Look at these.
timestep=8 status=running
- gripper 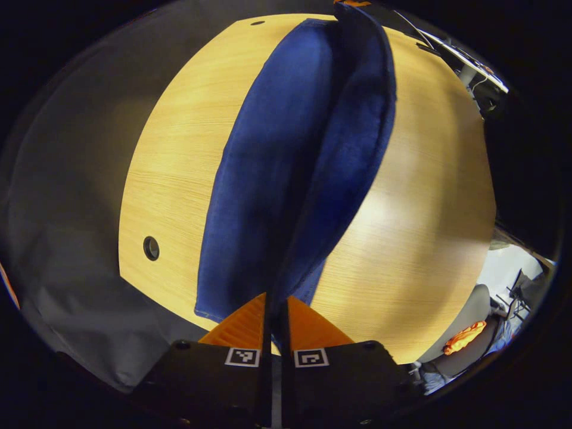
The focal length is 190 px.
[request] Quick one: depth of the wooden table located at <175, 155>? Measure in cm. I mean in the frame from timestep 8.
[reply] 34.6
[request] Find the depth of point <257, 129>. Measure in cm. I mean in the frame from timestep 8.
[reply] 29.0
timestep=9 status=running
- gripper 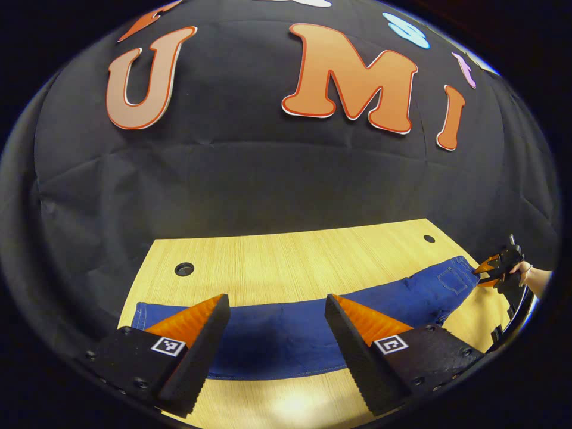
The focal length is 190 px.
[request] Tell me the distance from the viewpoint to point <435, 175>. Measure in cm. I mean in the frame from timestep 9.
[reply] 56.8
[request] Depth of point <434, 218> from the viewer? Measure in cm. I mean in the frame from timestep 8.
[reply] 23.3
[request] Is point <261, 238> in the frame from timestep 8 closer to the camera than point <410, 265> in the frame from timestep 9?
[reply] Yes.
